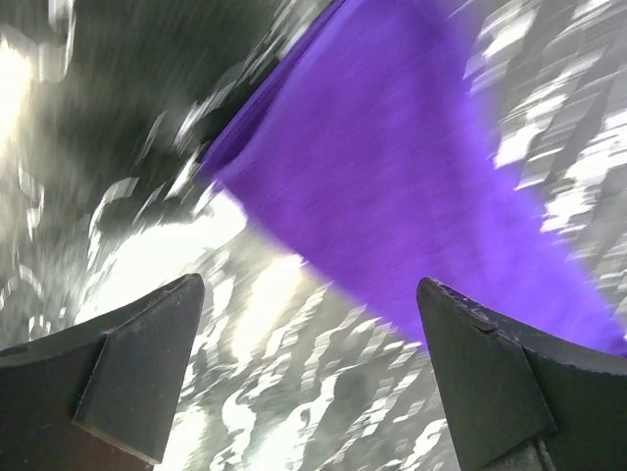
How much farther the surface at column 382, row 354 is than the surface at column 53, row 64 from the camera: 15cm.
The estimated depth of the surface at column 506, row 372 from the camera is 8cm.
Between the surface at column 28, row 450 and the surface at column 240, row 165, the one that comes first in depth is the surface at column 28, row 450.
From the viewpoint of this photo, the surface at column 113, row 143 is 16cm away.
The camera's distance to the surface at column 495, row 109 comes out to 24cm.
